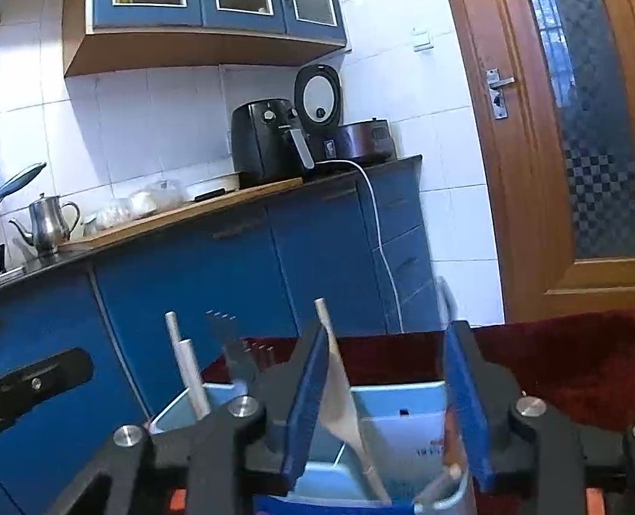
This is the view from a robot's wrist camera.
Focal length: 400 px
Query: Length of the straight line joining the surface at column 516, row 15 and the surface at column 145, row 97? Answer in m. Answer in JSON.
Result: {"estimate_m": 1.3}
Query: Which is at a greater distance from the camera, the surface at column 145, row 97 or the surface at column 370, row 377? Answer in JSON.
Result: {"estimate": "surface at column 145, row 97"}
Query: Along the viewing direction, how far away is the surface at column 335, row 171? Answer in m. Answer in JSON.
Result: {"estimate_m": 1.3}
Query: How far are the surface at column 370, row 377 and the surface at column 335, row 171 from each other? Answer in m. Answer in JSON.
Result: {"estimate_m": 0.9}
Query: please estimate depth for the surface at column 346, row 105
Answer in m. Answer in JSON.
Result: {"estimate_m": 1.6}
